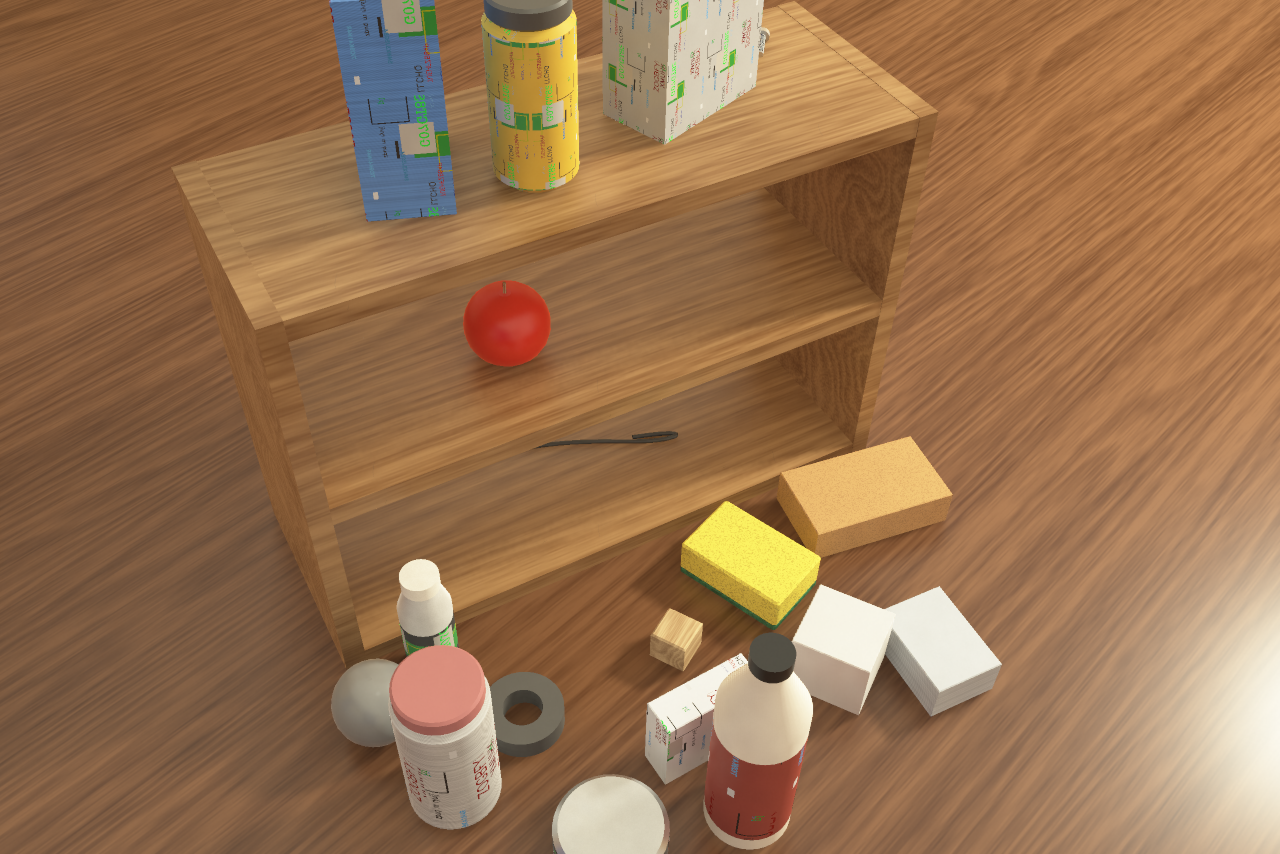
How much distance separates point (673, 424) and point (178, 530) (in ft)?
1.520

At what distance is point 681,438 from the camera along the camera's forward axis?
3.912 ft

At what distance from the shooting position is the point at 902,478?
3.726ft

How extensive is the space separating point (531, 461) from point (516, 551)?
0.107 meters

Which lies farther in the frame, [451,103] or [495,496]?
[495,496]

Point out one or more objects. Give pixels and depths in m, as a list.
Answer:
- bottle (757,746): 0.822 m

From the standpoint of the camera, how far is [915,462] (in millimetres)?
1150

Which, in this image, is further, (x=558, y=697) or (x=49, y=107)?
(x=49, y=107)

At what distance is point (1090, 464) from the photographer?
3.945 ft

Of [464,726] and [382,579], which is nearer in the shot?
[464,726]

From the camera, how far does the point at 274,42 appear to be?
1722 mm

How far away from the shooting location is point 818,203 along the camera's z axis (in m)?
1.100

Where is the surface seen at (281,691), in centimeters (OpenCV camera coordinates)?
(-29.0, 21.4, 101.3)

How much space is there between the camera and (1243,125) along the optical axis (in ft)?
5.320

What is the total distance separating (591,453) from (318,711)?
341mm

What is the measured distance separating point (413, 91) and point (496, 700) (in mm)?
475

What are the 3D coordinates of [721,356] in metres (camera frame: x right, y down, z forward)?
(0.066, -0.057, 1.012)

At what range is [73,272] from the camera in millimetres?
1373
